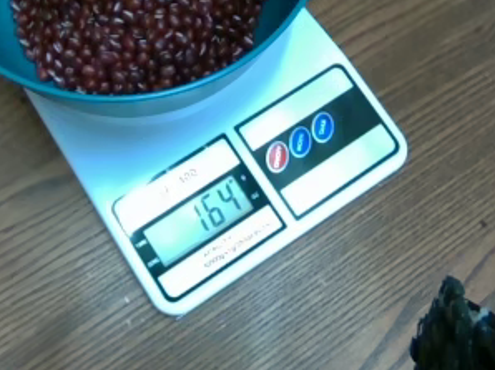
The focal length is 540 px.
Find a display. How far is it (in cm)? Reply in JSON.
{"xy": [218, 204], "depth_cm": 26.6}
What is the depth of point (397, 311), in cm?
26.4
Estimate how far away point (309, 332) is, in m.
0.26
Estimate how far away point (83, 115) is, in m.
0.28
